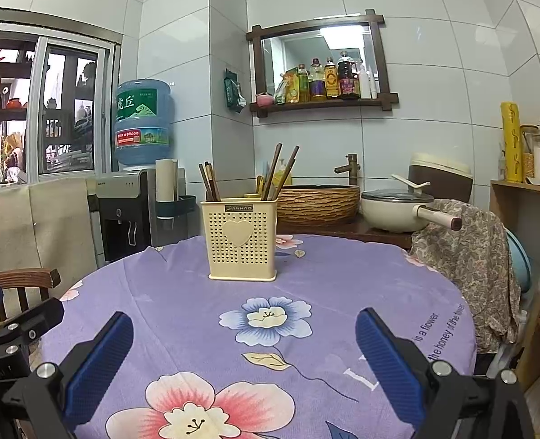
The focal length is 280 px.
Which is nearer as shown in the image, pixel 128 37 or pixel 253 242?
pixel 253 242

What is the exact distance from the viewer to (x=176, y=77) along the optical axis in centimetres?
115.6

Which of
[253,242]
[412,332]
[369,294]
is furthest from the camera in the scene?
[253,242]

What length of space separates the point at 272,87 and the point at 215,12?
529mm

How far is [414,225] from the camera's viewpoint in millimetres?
837

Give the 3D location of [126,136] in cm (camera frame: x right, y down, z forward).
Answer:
(-59.0, -35.5, 100.6)

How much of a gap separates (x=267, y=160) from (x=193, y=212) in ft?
1.68

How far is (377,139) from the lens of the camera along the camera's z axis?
125.1cm

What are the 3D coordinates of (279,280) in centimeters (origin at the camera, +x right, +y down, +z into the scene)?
(1.9, 11.6, 52.3)

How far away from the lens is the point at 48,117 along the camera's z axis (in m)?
0.91

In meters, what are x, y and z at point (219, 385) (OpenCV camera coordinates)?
(-0.048, 0.164, 0.236)

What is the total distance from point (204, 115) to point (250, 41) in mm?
650

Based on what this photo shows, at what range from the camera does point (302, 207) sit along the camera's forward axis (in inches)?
39.68

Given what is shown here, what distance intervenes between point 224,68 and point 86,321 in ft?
4.06

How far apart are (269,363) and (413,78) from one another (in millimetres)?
1405

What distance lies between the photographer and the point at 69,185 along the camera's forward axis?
970mm

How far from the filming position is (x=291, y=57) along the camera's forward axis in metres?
1.34

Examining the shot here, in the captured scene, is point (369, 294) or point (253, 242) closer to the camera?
point (369, 294)

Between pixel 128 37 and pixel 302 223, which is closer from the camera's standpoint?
pixel 302 223

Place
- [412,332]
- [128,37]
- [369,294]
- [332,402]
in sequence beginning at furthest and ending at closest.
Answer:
[128,37], [369,294], [412,332], [332,402]

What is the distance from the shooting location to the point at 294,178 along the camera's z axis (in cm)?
144.4

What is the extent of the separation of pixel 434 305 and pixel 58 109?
1552 mm

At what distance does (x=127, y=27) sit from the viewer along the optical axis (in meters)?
1.12
